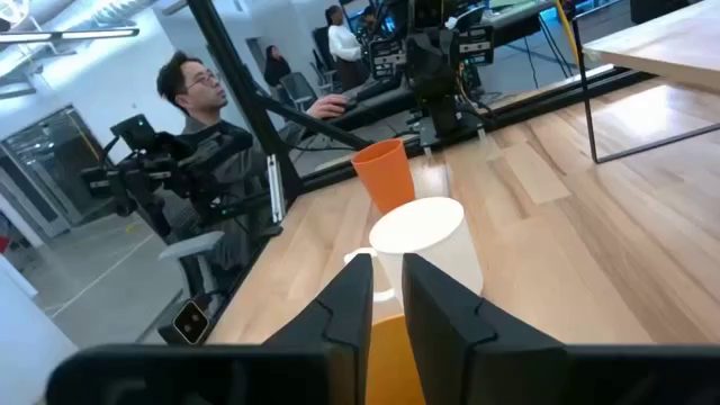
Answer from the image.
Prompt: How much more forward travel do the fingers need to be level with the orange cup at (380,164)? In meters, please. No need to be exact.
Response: 0.39 m

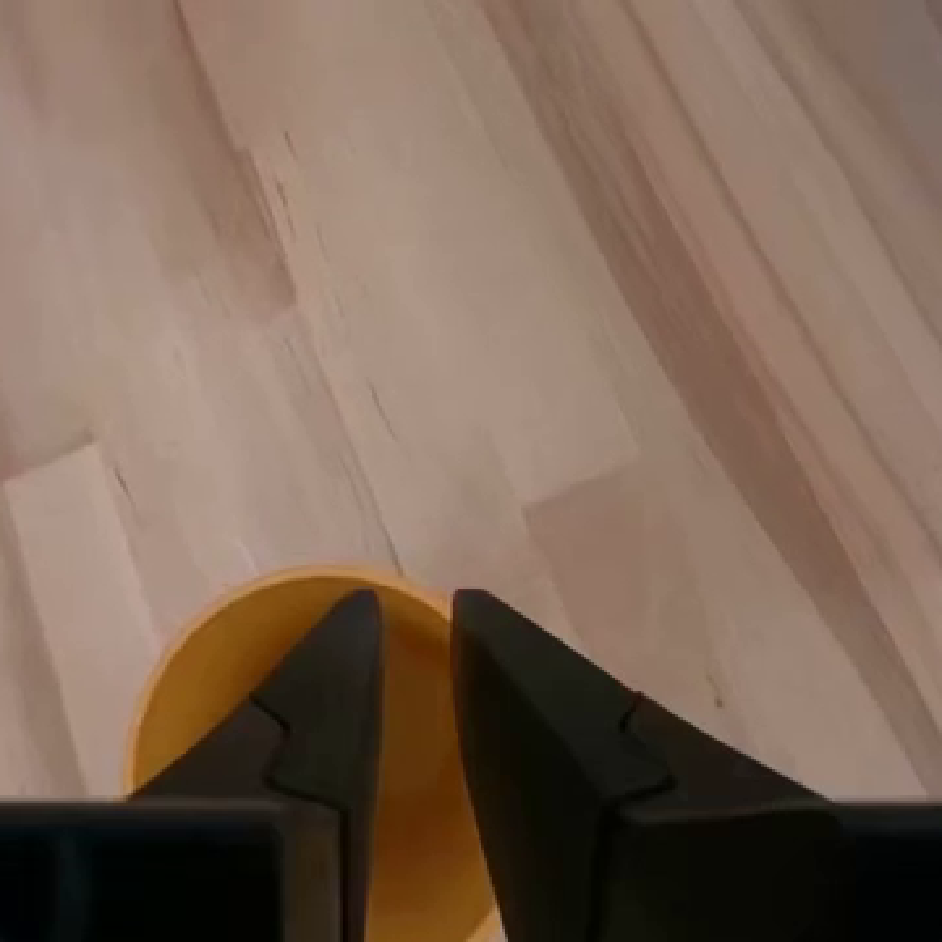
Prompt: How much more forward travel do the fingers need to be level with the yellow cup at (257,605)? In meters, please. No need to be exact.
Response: 0.07 m

